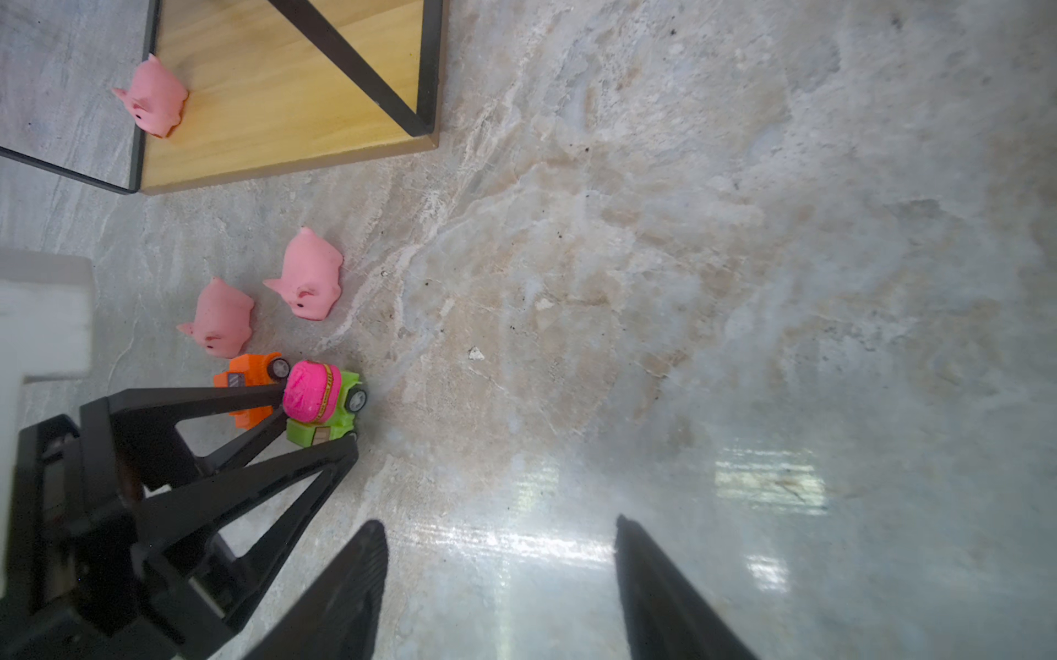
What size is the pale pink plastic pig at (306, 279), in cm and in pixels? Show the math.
Physical size ≈ 4.0 cm
Edge pixels: (290, 306), (330, 244)
Apparent size = √((330 - 290)² + (306 - 244)²) = 74 px
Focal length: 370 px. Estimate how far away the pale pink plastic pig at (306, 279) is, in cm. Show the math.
Depth = focal length · physical size / apparent size = 370 · 4.0 / 74 = 20.0 cm
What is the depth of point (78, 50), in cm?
39.3
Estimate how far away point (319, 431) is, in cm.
19.6
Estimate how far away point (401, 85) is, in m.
0.210
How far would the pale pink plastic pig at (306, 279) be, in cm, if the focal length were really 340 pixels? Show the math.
Depth = focal length · physical size / apparent size = 340 · 4.0 / 74 = 18.4 cm
